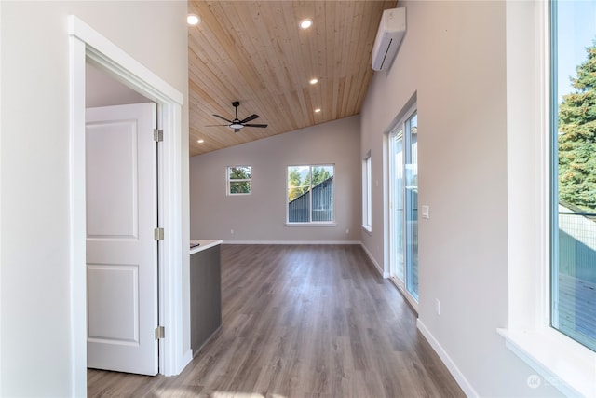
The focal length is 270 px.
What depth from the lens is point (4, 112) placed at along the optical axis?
0.94 metres

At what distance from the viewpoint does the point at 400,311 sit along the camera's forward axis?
9.98ft

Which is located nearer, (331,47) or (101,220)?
(101,220)

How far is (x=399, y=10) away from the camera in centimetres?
291

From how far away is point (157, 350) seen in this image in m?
1.97

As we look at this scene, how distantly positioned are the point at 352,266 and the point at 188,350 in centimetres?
370

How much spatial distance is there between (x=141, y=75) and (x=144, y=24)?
0.34 meters

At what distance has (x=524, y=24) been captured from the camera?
4.34 ft

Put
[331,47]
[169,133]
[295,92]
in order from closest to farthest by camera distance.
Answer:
[169,133] < [331,47] < [295,92]

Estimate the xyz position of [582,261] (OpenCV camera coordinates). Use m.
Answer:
(1.16, 0.25, 1.12)

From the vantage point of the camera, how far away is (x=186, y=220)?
2125 millimetres

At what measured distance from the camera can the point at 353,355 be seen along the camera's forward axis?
2176mm

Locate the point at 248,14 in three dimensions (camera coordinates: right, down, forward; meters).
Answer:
(-0.52, -1.92, 2.86)

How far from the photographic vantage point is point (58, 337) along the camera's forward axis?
114 centimetres

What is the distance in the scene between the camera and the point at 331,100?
20.0 feet

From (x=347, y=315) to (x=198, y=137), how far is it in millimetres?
5470

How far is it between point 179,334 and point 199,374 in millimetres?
315

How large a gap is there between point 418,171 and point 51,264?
270 centimetres

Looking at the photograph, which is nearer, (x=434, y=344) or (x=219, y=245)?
(x=434, y=344)

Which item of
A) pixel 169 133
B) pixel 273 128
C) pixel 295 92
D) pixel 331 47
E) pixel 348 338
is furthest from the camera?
pixel 273 128

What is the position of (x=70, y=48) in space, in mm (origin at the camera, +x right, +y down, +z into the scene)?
(-980, -649, 1183)

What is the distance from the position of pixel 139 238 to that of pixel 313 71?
12.3 ft
